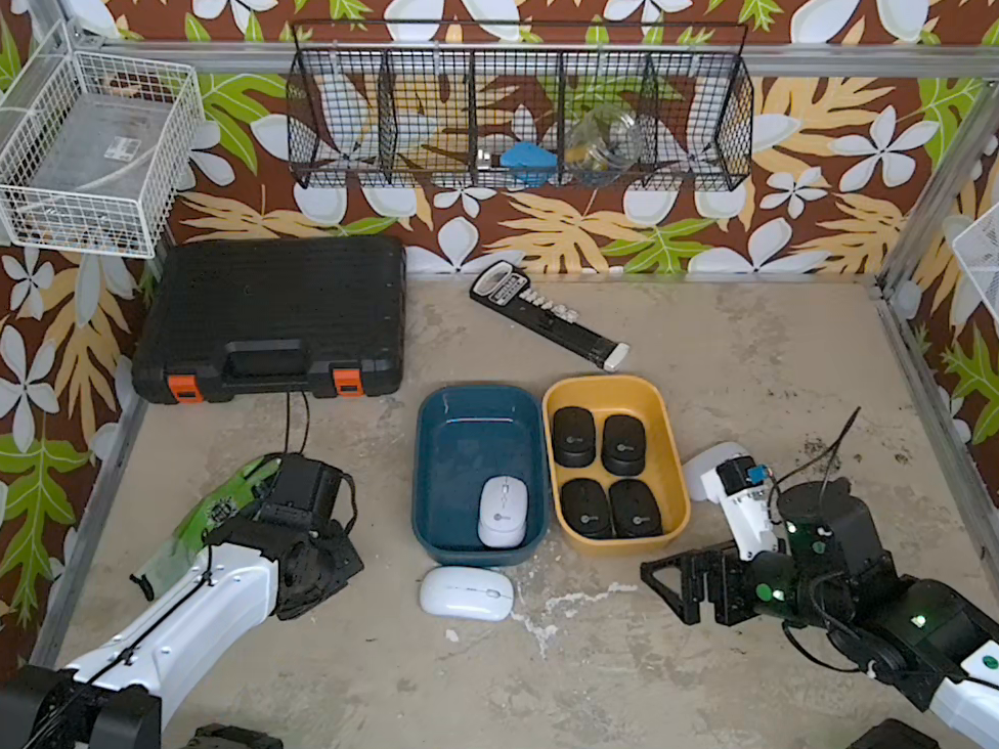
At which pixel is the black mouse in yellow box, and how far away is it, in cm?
(583, 501), 95.2 cm
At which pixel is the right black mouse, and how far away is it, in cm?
(634, 514), 92.7 cm
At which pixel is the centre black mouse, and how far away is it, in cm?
(624, 436), 101.5 cm
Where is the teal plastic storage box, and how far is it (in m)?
(466, 436), 1.020 m
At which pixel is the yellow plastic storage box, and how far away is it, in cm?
(645, 398), 101.1 cm
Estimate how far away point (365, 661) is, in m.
0.859
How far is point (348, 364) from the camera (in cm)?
103.6
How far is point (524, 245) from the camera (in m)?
1.223
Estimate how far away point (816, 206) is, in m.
1.156
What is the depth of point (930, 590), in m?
0.571
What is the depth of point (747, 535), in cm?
69.7
